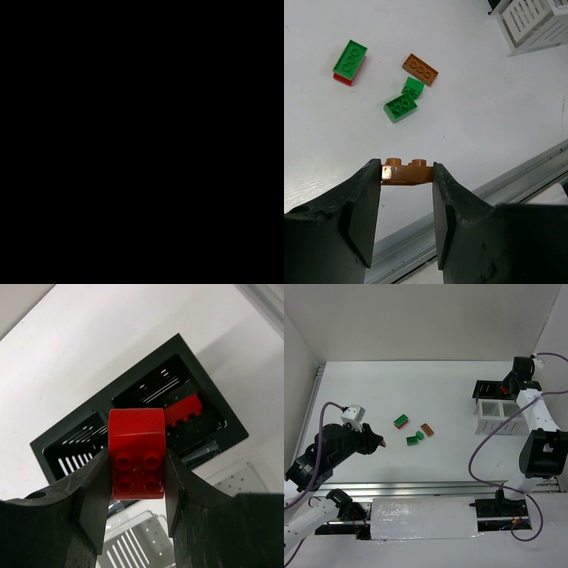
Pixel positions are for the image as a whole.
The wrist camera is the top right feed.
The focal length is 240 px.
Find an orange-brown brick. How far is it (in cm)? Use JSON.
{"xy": [420, 69], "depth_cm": 44.8}
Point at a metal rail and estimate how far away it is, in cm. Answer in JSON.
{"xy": [538, 168], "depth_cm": 49.0}
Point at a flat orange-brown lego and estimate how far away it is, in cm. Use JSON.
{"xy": [406, 172], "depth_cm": 14.3}
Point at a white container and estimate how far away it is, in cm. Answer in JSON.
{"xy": [550, 16], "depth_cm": 42.1}
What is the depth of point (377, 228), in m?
0.36
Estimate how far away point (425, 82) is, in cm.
44.6
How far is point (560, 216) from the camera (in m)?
0.03
